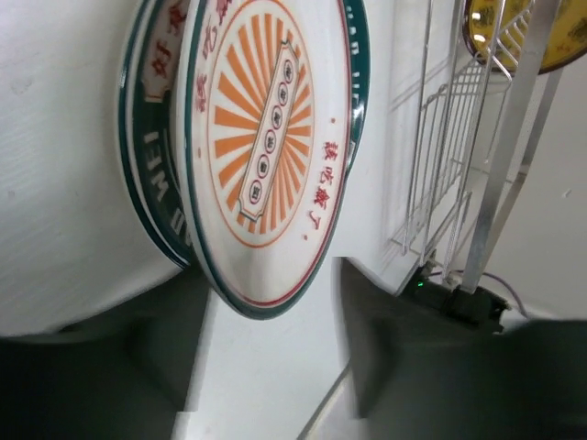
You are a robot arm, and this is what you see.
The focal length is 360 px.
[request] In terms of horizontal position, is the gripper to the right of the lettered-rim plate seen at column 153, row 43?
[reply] Yes.
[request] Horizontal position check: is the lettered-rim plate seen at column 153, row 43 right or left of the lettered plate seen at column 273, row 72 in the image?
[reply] left
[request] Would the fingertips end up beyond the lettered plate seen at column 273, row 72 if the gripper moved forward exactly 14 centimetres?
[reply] Yes.
